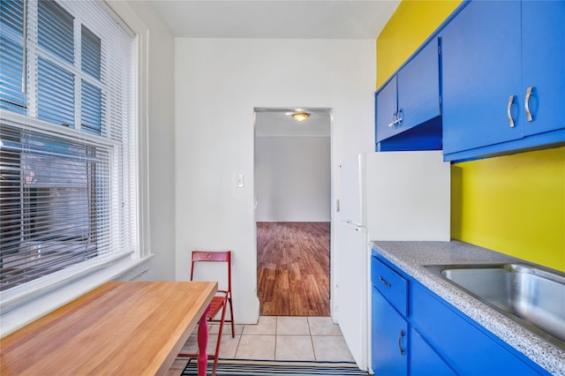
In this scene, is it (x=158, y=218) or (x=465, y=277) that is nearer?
(x=465, y=277)

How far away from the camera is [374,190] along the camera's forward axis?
166cm

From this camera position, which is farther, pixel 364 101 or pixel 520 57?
pixel 364 101

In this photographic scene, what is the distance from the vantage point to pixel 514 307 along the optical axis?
1120 mm

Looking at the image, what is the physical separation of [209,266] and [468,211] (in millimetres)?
2206

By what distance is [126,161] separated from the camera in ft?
5.55

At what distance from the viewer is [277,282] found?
330 cm

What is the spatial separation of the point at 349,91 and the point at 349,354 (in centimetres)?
234

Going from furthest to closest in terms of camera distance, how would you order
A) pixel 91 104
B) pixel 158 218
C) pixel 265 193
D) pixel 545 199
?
pixel 265 193 → pixel 158 218 → pixel 91 104 → pixel 545 199

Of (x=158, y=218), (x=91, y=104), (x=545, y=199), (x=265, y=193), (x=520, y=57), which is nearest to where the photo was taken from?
(x=520, y=57)

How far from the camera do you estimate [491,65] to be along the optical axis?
998mm

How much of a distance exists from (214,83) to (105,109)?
1.10 meters

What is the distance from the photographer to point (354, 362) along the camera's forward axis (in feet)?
5.87

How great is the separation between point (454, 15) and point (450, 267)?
1275 mm

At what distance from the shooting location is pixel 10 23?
97cm

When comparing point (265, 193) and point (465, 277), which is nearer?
point (465, 277)

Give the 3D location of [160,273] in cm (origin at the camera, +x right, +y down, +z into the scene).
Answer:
(-106, 74, 205)

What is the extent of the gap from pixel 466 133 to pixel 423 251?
0.70 m

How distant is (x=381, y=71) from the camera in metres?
2.27

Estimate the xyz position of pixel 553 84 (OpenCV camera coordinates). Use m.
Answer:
(0.88, -0.34, 0.77)

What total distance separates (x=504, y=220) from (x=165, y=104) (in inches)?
103

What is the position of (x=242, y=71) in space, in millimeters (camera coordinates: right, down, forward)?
(-400, -1156, 2365)

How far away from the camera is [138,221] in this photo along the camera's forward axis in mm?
1750
